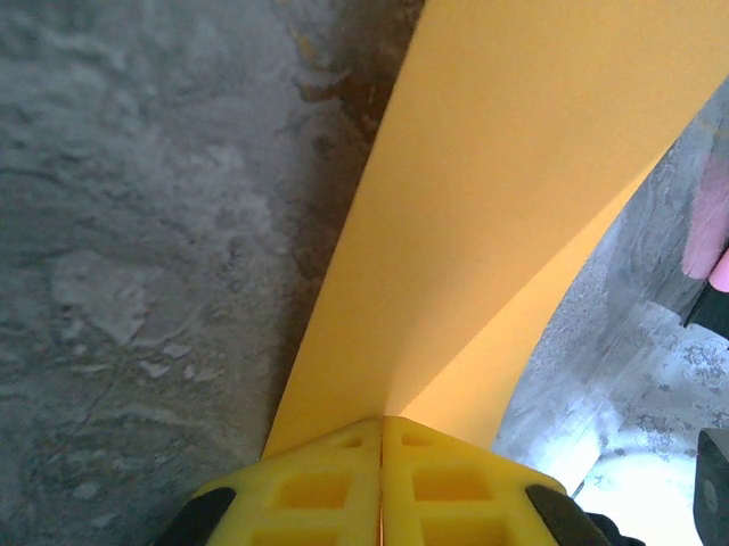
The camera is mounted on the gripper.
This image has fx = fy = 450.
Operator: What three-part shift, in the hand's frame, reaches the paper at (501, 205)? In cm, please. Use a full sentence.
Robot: Relative to the gripper's fingertips, the paper at (501, 205) is positioned 2.2 cm right, 4.8 cm up and 0.9 cm forward.
